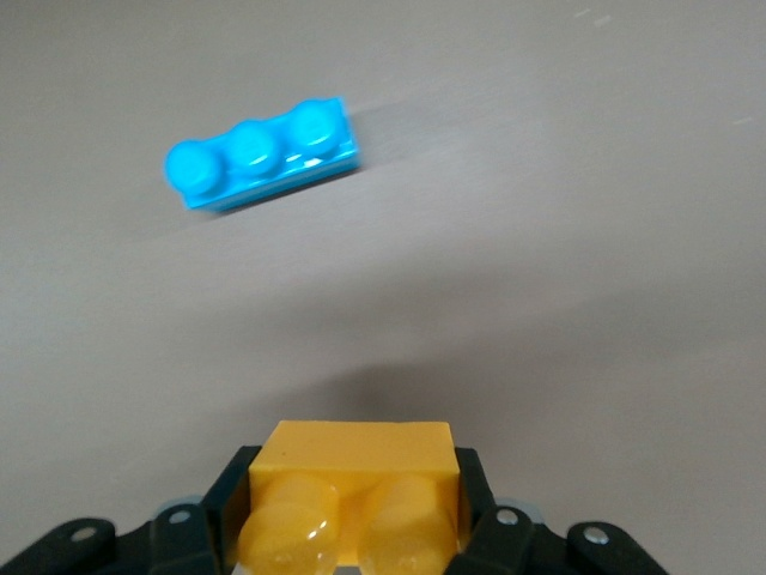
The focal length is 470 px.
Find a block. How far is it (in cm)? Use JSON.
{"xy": [265, 158], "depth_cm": 22.7}
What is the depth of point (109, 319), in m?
0.287
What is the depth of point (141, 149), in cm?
27.5
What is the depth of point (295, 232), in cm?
28.2
